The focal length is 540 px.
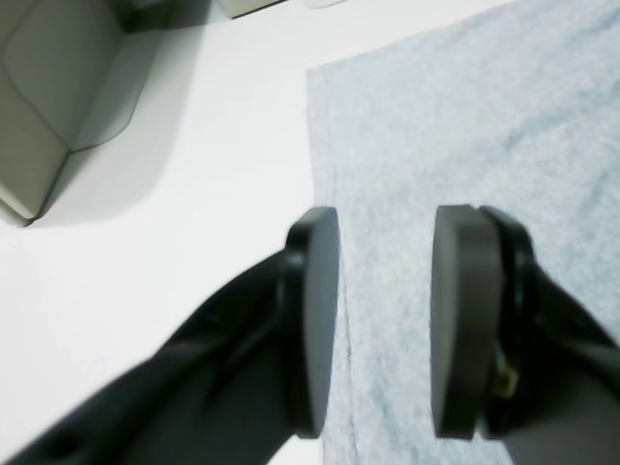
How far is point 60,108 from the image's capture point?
555 millimetres

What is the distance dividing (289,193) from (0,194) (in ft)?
0.785

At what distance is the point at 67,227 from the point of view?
1.554 ft

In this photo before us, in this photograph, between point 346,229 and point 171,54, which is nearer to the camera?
point 346,229

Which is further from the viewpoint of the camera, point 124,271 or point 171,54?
point 171,54

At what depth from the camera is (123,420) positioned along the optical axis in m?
0.066

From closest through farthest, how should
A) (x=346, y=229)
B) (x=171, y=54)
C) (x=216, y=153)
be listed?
(x=346, y=229) < (x=216, y=153) < (x=171, y=54)

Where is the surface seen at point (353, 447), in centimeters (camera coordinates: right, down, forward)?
(2.0, 9.5, 23.2)

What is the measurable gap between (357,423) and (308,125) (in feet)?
0.828

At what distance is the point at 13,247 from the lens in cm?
48.5

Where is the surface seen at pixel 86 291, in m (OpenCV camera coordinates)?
(-0.153, 0.043, 0.406)

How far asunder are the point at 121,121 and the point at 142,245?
202 millimetres

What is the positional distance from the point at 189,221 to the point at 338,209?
0.122 meters

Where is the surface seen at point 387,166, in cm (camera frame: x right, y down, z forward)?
(5.2, -4.3, 35.3)

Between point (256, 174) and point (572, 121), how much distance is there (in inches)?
8.80

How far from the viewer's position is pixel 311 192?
1.220 feet

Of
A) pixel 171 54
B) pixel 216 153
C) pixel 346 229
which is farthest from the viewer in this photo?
pixel 171 54

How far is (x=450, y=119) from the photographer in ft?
1.164

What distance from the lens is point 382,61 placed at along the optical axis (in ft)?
1.459

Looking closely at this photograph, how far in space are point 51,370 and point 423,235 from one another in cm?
24.8

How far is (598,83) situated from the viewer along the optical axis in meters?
0.312

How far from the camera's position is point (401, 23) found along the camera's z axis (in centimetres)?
47.6

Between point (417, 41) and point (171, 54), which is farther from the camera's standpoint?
point (171, 54)
